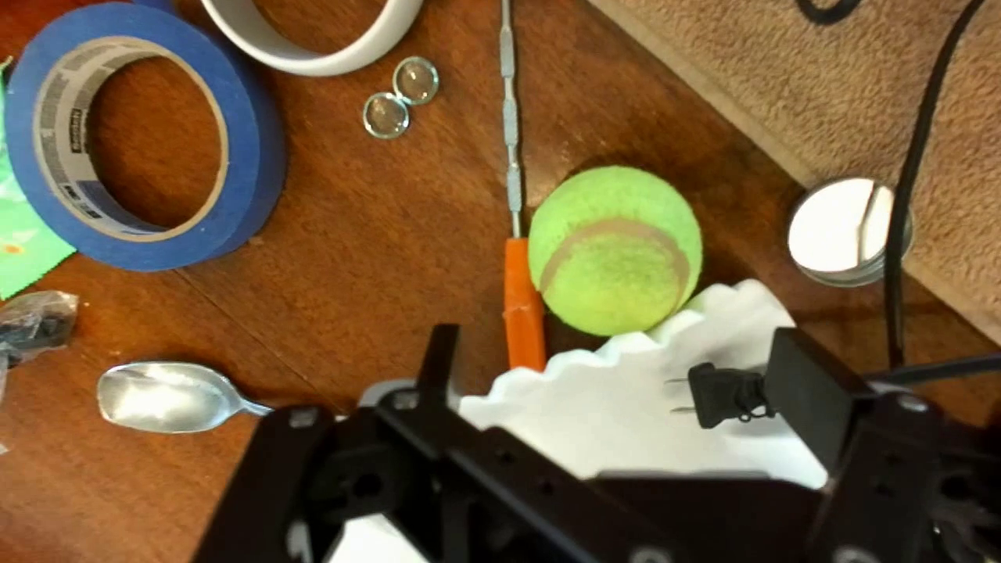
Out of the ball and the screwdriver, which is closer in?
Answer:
the ball
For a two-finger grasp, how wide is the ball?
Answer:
5.9 cm
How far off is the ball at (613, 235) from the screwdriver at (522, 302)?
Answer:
6.7 cm
